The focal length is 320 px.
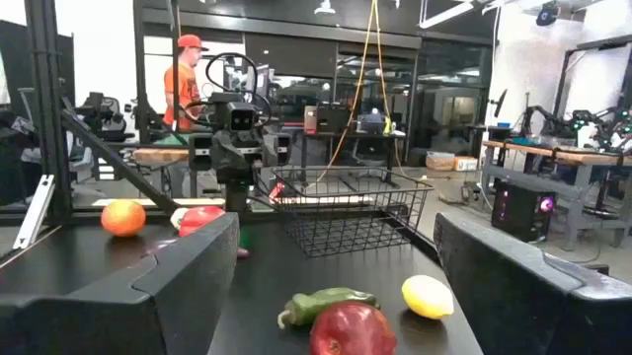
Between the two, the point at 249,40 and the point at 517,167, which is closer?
the point at 517,167

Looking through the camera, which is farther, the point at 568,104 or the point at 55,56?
the point at 568,104

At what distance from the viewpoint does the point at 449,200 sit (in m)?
4.01

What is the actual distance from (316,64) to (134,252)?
4263mm

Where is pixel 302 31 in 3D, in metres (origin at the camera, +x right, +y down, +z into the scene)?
(-0.167, -1.965, 4.335)

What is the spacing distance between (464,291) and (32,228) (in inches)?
29.36

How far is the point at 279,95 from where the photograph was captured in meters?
4.45

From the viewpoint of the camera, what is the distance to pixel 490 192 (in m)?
3.92

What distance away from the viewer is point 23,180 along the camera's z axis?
3125 millimetres

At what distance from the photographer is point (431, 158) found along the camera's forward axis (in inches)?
208.13

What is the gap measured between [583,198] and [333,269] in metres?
3.23

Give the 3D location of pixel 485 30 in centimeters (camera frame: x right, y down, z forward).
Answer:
(259.5, -224.0, 487.5)

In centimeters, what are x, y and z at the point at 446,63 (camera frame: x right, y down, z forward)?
(201.1, -173.1, 490.3)

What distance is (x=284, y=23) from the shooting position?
4.28 metres

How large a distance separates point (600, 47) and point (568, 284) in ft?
18.58

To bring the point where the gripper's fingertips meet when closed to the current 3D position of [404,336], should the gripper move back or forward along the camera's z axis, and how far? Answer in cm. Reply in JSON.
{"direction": "forward", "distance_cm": 27.4}

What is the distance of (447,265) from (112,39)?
412.9cm

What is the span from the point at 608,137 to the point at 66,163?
374.8 cm

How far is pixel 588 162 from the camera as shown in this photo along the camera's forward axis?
2.61 meters

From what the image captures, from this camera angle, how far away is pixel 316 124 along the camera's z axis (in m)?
4.07

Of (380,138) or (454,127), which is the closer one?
(380,138)

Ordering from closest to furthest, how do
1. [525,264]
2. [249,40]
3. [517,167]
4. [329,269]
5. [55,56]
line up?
[525,264]
[329,269]
[55,56]
[517,167]
[249,40]

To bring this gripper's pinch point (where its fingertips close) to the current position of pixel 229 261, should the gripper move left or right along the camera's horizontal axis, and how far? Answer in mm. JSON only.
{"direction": "left", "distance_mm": 36}

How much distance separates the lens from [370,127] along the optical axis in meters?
4.49

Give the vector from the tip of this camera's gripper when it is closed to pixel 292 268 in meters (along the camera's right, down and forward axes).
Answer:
(-0.048, 0.134, 0.426)

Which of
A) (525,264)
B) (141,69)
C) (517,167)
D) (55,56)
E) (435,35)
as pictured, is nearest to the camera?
(525,264)

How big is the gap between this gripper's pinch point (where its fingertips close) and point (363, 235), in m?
0.61
